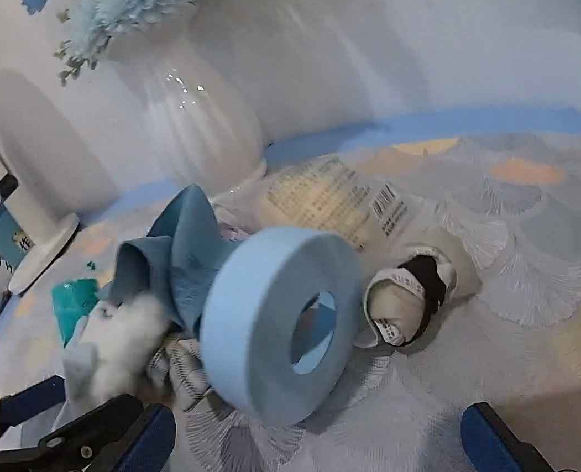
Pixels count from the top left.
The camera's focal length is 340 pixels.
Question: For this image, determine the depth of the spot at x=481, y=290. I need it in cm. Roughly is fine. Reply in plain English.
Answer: The spot at x=481, y=290 sits 13 centimeters from the camera.

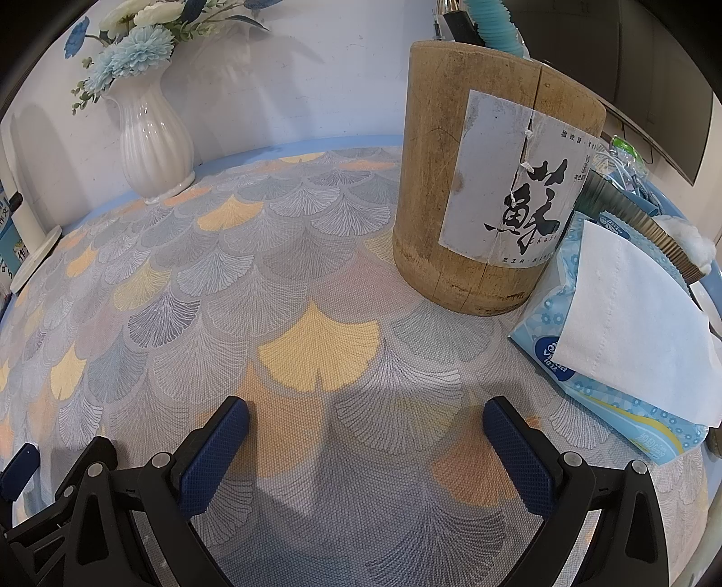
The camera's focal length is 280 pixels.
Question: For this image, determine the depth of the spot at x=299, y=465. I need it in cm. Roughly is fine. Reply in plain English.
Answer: The spot at x=299, y=465 sits 9 centimeters from the camera.

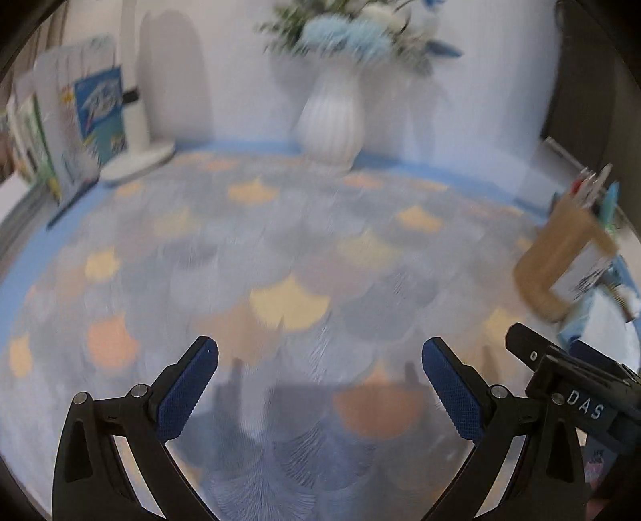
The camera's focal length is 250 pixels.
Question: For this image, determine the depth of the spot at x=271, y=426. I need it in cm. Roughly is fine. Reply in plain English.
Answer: The spot at x=271, y=426 sits 12 centimeters from the camera.

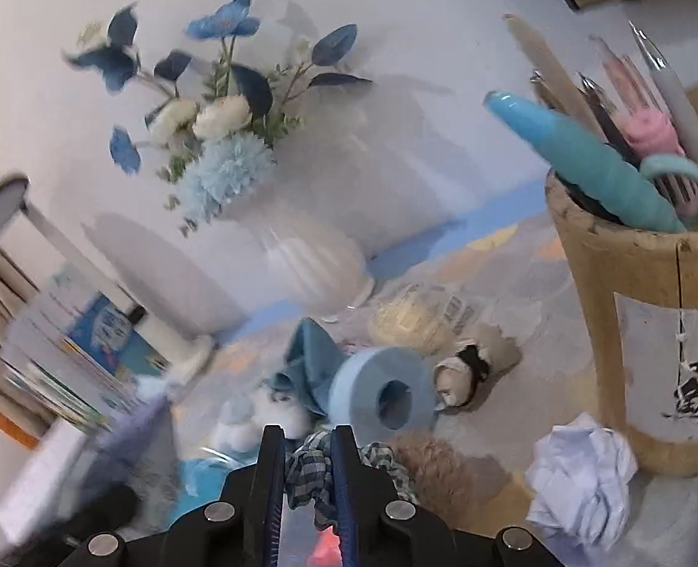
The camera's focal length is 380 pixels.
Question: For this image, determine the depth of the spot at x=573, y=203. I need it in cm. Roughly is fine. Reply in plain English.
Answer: The spot at x=573, y=203 sits 9 centimeters from the camera.

